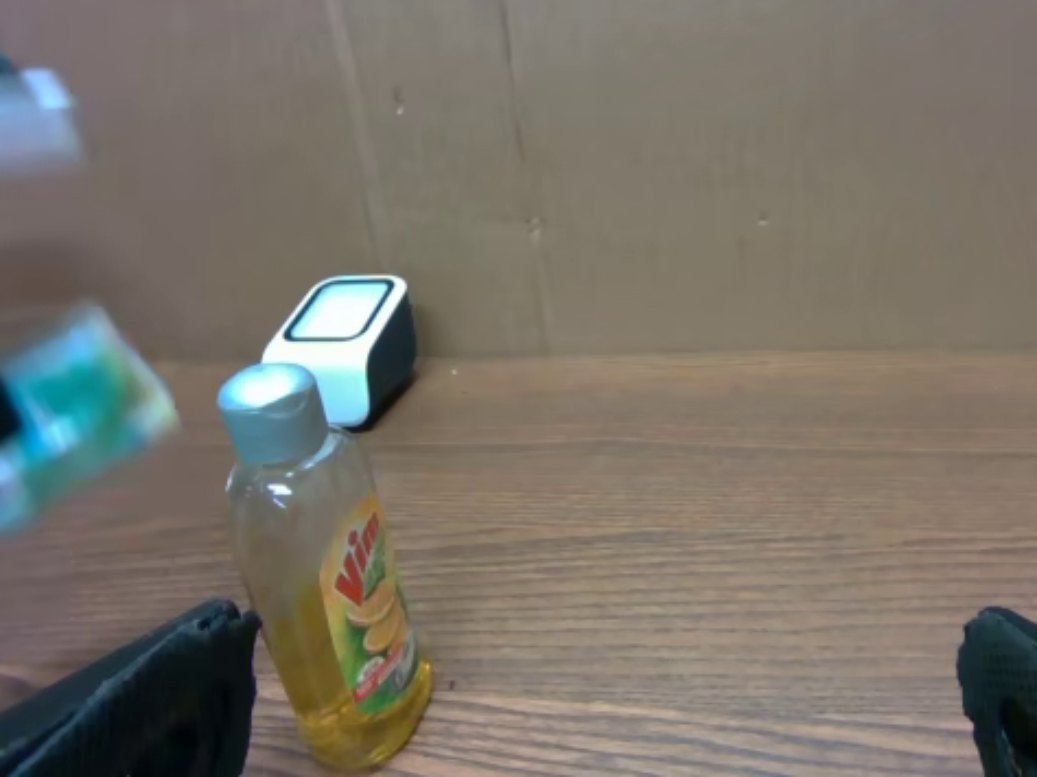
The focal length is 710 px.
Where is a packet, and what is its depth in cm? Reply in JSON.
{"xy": [73, 406], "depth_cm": 25.5}
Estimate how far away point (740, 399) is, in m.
0.548
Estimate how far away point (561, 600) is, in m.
0.365
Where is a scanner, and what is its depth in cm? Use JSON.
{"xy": [340, 342], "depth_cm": 53.9}
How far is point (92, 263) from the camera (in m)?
0.695
